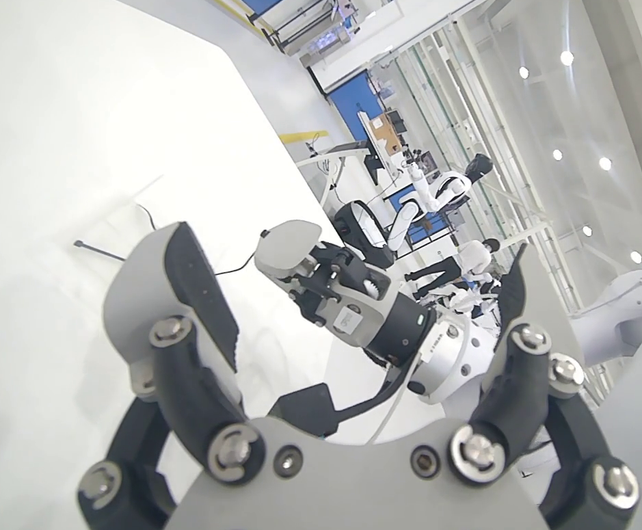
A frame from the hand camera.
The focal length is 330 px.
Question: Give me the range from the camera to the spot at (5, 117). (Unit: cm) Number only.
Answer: 24.2

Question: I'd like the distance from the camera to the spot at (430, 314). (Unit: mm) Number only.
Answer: 263

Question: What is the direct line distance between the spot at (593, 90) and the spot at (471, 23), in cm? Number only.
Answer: 216.0

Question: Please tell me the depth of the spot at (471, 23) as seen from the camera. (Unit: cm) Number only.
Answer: 449.1

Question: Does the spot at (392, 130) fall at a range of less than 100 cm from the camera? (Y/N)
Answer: N

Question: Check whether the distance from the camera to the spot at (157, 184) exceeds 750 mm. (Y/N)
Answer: N

